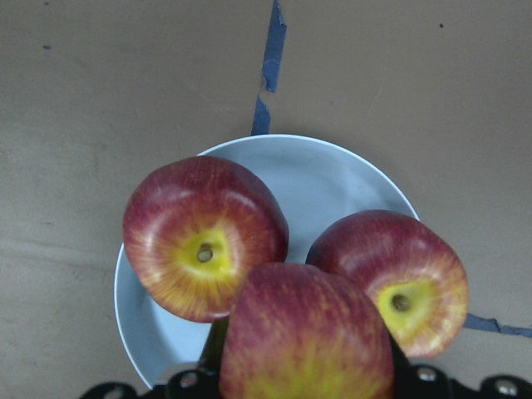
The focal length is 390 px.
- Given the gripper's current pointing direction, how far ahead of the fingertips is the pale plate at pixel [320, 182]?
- 0.077 m
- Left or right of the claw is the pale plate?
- right
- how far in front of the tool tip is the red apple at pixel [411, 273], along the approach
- 0.013 m
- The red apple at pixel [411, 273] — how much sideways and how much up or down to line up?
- right by 0.051 m, then up by 0.024 m
